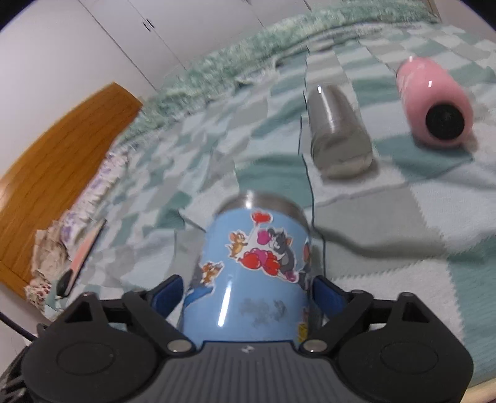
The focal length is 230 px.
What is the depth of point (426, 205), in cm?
15.3
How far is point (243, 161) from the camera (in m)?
0.337
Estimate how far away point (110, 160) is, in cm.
103.6
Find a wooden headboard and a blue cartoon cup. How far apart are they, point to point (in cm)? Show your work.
Wooden headboard: at (64, 174), depth ≈ 108.4 cm
Blue cartoon cup: at (247, 291), depth ≈ 9.9 cm
Offset across the image ≈ 121.2 cm
Depth offset = 108.4 - 9.9 = 98.5 cm
Straight-line distance = sqrt(offset across the image^2 + depth offset^2) = sqrt(121.2^2 + 98.5^2) = 156.2 cm
